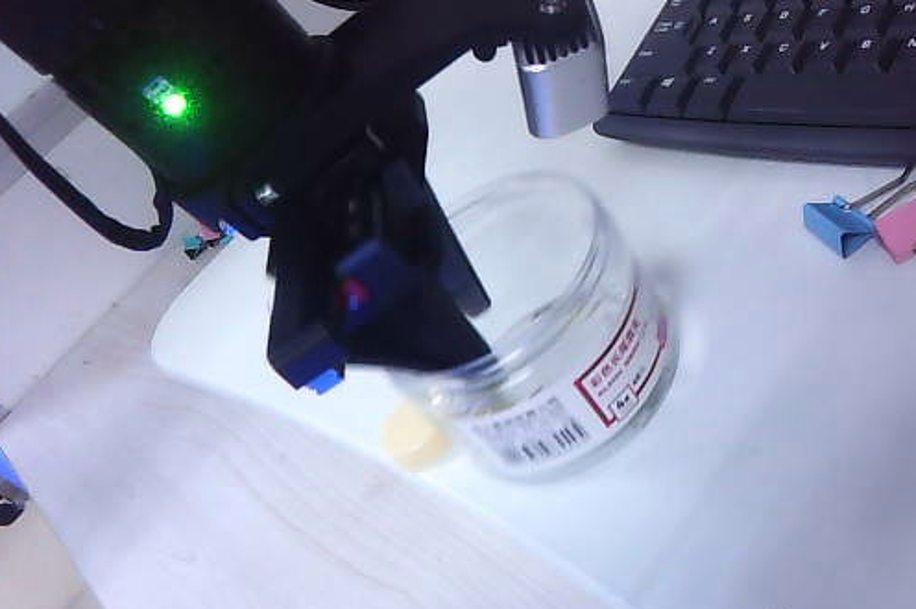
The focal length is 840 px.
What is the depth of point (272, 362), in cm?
19.8
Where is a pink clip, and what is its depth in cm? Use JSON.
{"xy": [913, 226], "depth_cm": 29.3}
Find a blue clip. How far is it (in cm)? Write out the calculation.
Pixel: (843, 226)
Endpoints: (821, 239), (853, 207)
Apparent size = √((853 − 821)² + (239 − 207)²) = 45 px
Physical size ≈ 1.7 cm
Distance = focal length × physical size ÷ apparent size = 840 × 1.7 ÷ 45 = 31.7 cm
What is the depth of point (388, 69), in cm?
21.9
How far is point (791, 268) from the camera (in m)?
0.318
